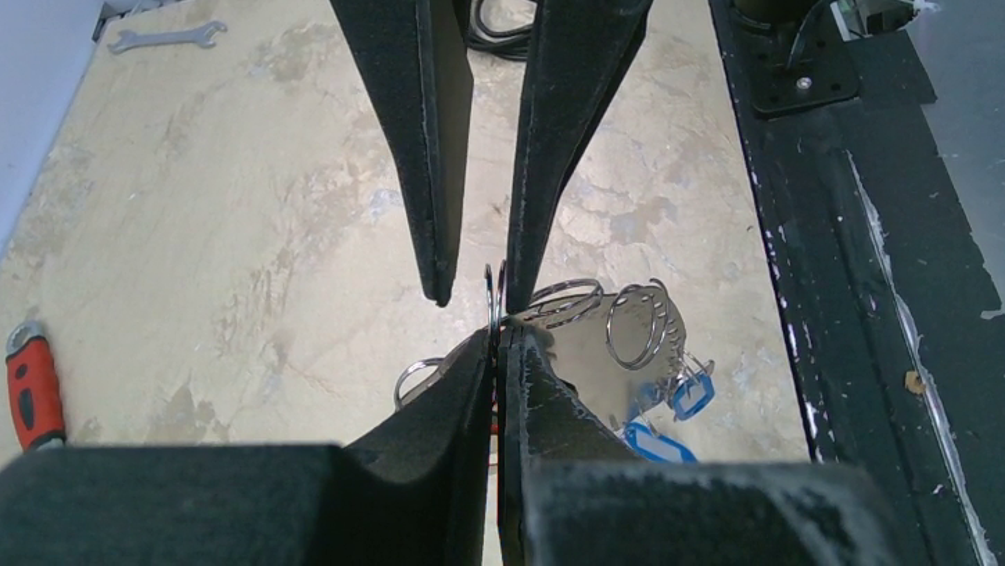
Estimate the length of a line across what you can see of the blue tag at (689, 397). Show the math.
True size ≈ 2.8 cm
Edges: (674, 409), (712, 381)
Apparent size = sqrt((712 - 674)^2 + (409 - 381)^2) = 47 px
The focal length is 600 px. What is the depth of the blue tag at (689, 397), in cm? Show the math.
Distance = focal length * true size / apparent size = 600 * 2.8 / 47 = 35.7 cm
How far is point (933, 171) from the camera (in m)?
0.36
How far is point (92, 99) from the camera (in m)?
0.67
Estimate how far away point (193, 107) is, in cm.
61.2
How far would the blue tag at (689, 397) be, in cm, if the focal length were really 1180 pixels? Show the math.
Distance = focal length * true size / apparent size = 1180 * 2.8 / 47 = 70.3 cm
